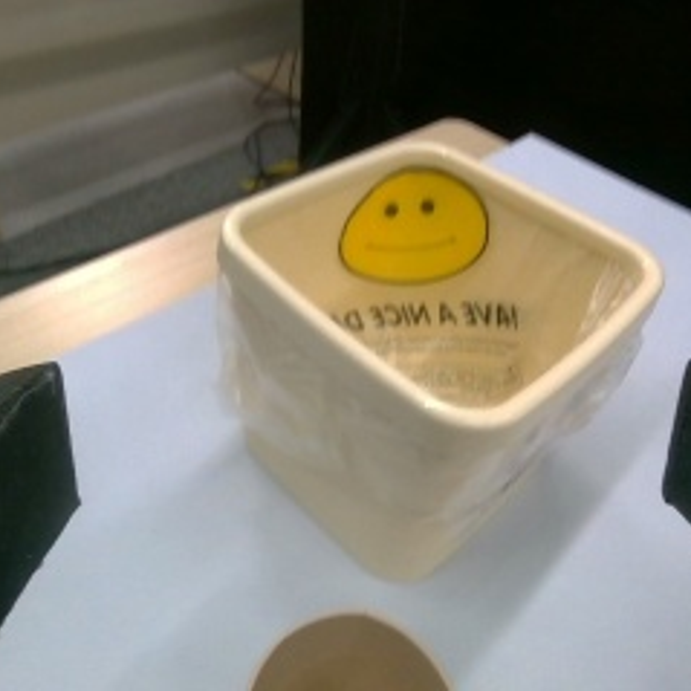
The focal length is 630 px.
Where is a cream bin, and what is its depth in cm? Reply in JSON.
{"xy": [432, 357], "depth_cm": 39.4}
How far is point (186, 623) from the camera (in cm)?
30.0
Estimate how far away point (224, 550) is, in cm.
32.8
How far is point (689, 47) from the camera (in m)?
1.01
